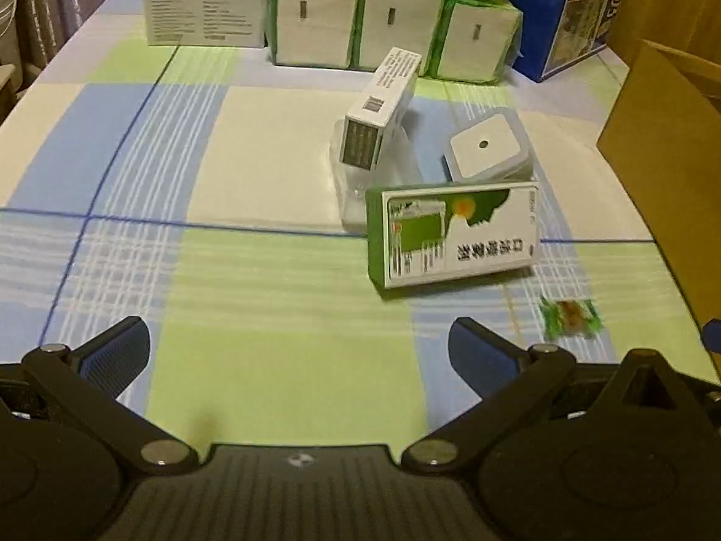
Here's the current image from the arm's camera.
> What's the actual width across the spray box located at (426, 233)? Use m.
Around 0.057 metres across.
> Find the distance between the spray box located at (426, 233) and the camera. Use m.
Somewhere near 0.261 metres.
